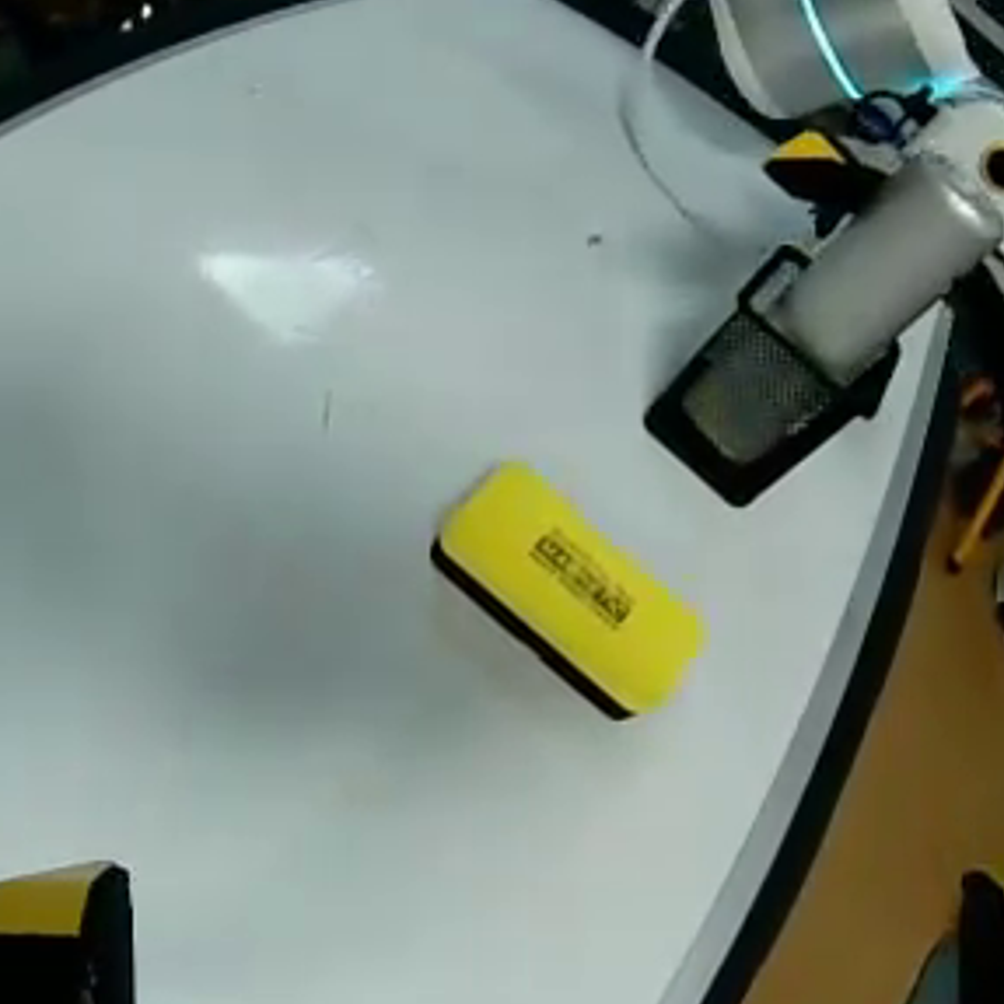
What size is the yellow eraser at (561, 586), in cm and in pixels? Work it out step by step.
Actual size: about 11.0 cm
Endpoints: (465, 502), (673, 684)
Size in the image = sqrt((673 - 465)^2 + (684 - 502)^2) = 276 px
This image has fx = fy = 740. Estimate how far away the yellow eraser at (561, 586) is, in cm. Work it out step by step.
Distance from the camera = focal length * actual size / size in the image = 740 * 11.0 / 276 = 29.5 cm
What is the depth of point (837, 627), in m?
0.367
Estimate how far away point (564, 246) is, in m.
0.412
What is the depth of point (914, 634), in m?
1.557
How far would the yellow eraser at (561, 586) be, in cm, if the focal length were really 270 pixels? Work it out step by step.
Distance from the camera = focal length * actual size / size in the image = 270 * 11.0 / 276 = 10.8 cm
